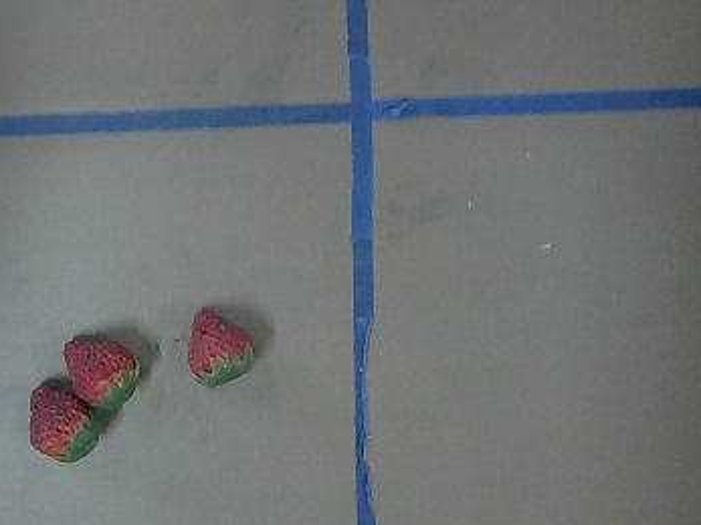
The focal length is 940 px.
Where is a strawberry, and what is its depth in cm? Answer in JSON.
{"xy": [221, 348], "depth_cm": 43.5}
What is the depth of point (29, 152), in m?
0.45
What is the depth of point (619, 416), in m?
0.47
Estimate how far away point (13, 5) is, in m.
0.44
